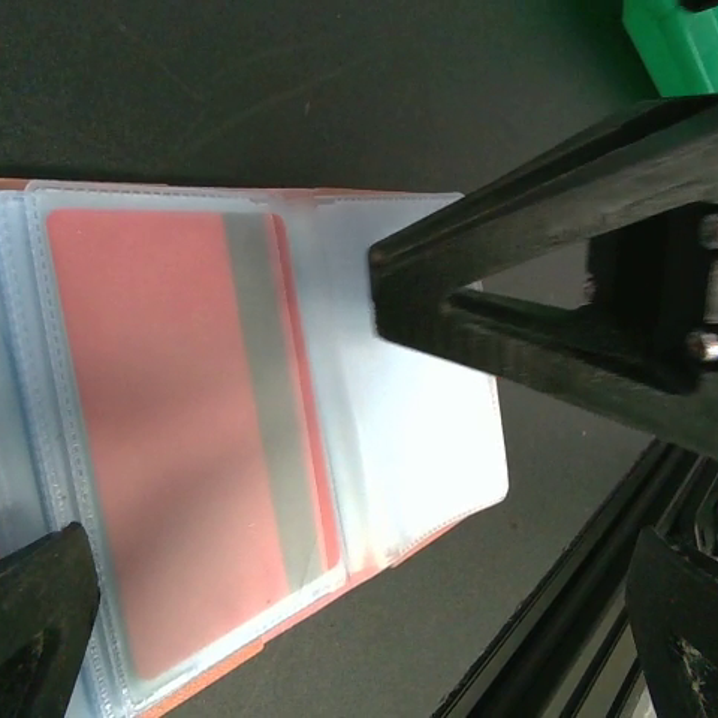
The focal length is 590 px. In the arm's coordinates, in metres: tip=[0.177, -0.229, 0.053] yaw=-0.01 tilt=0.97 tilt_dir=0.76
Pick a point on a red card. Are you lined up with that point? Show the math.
Red card: at (148, 449)
Going straight down, the gripper lands at: (237, 544)
Error right in the image ≈ -0.021 m
Error up in the image ≈ 0.019 m
Image right, in the arm's axes = (cos(yaw), sin(yaw)) = (cos(-0.01), sin(-0.01)) = (1.000, -0.010)
Image up, in the arm's axes = (-sin(yaw), cos(yaw)) = (0.010, 1.000)
Move = error right * image right + error up * image up = -0.021 * (1.000, -0.010) + 0.019 * (0.010, 1.000) = (-0.021, 0.019) m
New position = tip + move = (0.177, -0.229) + (-0.021, 0.019) = (0.156, -0.210) m
Distance to move = sqrt((-0.021)^2 + 0.019^2) = 0.028 m
Lined up (within 0.02 m)? 0.028 >= 0.02, so no
